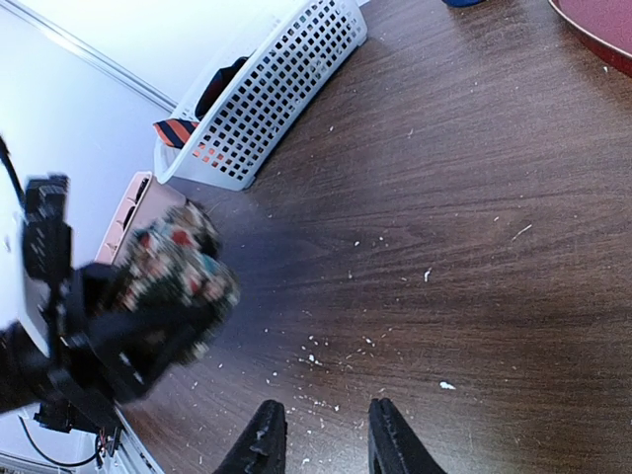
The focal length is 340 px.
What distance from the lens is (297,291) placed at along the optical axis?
10.76 inches

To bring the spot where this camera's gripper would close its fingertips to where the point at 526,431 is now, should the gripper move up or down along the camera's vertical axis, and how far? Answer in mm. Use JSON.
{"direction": "down", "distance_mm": 39}

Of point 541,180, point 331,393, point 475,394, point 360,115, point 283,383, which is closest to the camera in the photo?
point 475,394

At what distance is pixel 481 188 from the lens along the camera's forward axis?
19.6 centimetres

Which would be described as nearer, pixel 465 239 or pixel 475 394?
pixel 475 394

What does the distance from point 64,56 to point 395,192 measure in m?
0.937

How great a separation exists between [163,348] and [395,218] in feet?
0.591

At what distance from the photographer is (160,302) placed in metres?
0.187

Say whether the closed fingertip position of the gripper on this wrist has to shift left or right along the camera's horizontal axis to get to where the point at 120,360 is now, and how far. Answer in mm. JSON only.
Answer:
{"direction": "left", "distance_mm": 119}

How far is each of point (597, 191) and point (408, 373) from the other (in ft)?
0.497

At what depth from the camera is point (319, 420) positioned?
20.4 centimetres

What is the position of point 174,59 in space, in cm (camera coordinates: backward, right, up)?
(-68.7, -35.6, 42.6)

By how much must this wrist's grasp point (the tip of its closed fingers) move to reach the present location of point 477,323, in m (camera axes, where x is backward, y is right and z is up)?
(-0.072, 0.083, 0.007)

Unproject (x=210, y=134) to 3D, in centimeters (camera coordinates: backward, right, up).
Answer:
(-33.3, -11.7, 10.6)

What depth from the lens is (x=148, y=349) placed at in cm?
18.6

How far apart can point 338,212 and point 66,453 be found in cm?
88.2

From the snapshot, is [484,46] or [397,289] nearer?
[397,289]

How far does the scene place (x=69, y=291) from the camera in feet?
0.559

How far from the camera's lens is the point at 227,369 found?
0.961 feet

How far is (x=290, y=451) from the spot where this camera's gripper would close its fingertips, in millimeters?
154

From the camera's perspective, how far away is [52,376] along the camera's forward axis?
129mm

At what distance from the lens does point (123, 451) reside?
0.383 m

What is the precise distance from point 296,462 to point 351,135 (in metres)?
0.284

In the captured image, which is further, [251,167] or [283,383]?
[251,167]

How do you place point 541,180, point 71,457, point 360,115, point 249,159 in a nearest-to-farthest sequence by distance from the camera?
1. point 541,180
2. point 360,115
3. point 249,159
4. point 71,457

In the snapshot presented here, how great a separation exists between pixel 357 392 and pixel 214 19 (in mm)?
695

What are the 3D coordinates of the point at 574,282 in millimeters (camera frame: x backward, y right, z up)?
(-135, 128, -24)
